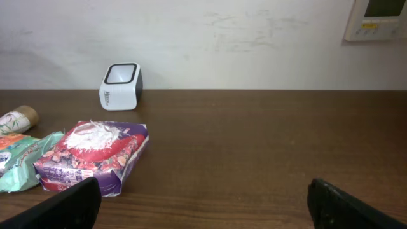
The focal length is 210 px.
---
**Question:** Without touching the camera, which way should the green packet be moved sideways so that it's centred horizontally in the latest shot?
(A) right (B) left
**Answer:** A

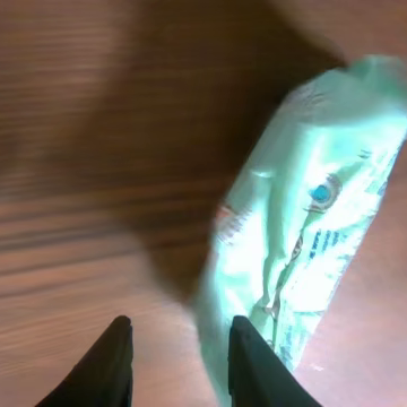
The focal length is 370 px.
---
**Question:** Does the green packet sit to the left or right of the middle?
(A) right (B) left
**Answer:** A

